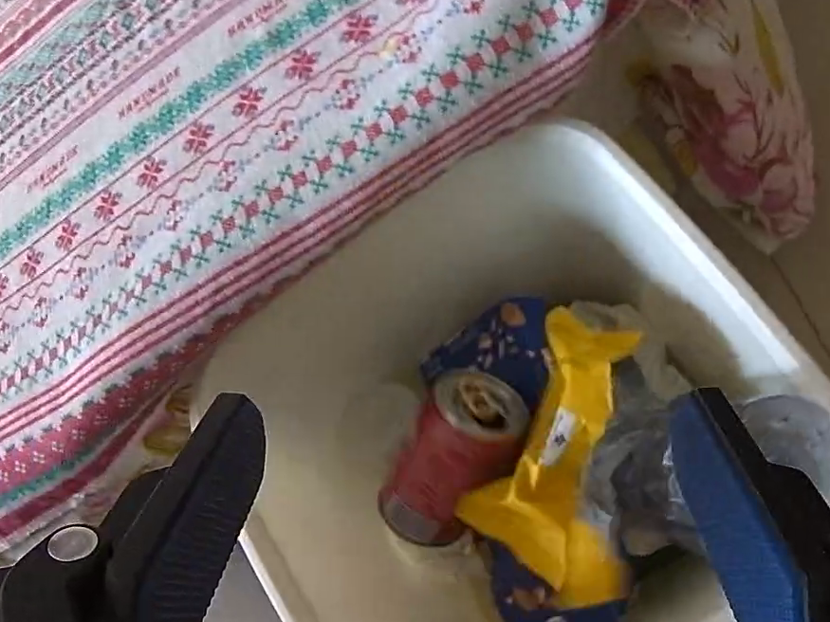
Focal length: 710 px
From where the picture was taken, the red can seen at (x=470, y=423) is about 336 mm away.
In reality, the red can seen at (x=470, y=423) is 46 mm wide.
